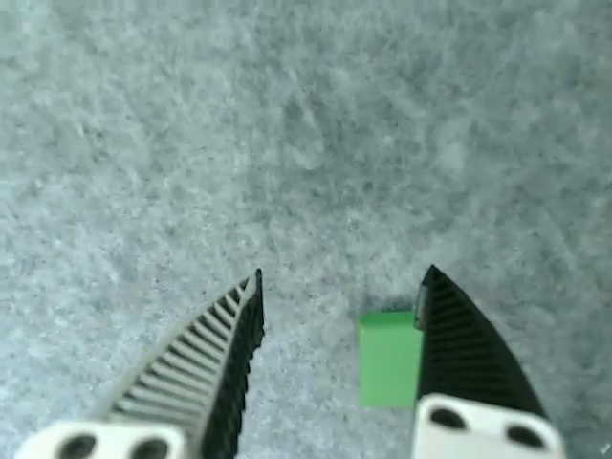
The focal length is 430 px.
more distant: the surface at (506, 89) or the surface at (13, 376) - the surface at (13, 376)
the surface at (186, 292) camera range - 15.6cm
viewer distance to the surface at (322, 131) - 13.6cm
